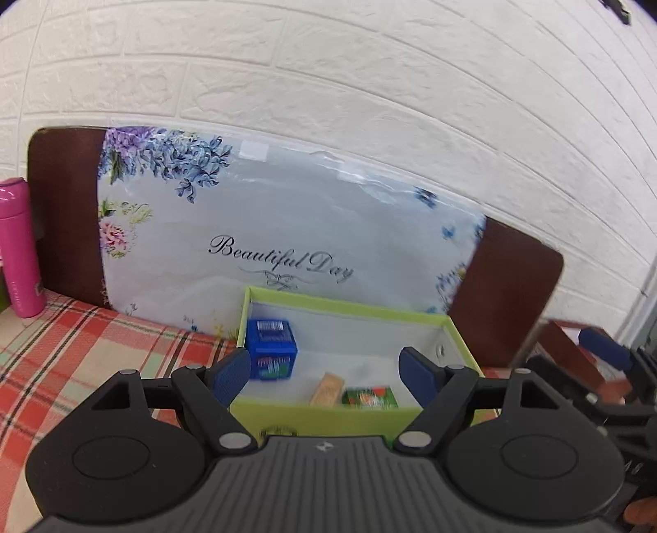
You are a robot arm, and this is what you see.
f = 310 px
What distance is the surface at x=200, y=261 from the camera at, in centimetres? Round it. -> I'd say 35cm.
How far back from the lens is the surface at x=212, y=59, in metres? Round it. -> Roughly 0.26m.
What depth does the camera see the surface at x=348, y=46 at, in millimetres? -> It's 264mm away.
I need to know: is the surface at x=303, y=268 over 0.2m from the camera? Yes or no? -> yes
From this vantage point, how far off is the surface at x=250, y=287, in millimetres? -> Close to 356mm.
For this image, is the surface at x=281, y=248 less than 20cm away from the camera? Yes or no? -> no
